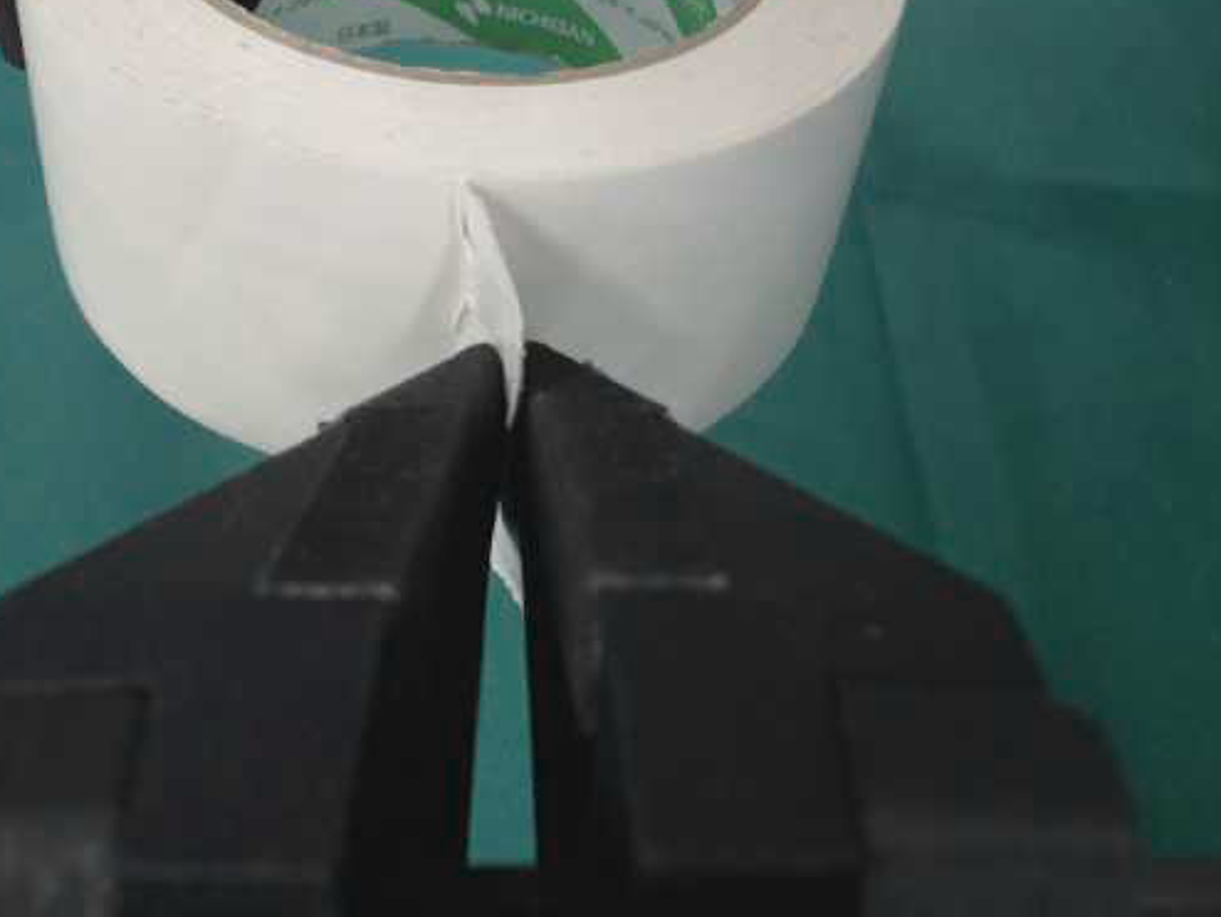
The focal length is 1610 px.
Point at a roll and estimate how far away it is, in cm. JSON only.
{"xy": [297, 218], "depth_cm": 13.8}
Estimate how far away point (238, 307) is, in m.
0.149
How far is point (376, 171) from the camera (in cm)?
13.2
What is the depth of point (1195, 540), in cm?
36.2
